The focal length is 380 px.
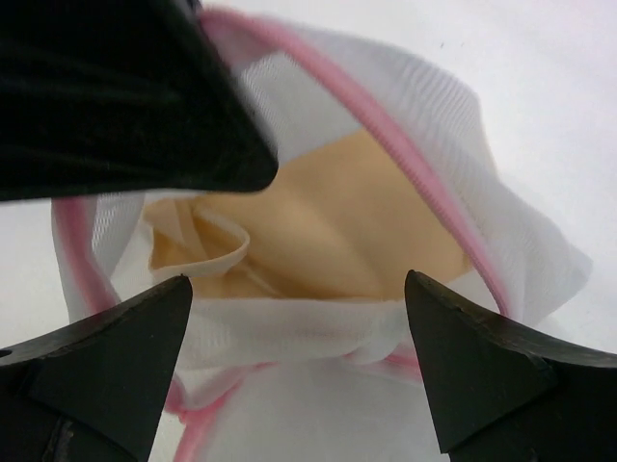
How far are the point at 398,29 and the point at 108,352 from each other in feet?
0.98

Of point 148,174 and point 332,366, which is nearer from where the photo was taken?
point 148,174

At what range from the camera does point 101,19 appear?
0.204ft

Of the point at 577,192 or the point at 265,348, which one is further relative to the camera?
the point at 577,192

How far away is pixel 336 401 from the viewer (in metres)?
0.20

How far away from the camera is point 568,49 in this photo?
0.853 ft

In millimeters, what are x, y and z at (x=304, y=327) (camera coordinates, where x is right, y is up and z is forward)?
(-3, -46, 187)

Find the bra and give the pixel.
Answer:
(337, 221)

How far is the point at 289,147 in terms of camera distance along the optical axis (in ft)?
0.35

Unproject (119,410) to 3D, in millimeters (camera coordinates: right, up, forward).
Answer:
(-48, -44, 94)

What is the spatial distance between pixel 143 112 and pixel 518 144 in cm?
23.4

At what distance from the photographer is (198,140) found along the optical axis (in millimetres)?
88

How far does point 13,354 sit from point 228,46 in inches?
2.95

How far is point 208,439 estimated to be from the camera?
0.675ft

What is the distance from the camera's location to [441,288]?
12.3cm

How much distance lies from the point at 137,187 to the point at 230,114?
2.9cm

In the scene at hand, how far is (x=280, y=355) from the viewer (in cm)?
19.4

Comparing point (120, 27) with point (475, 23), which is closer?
point (120, 27)
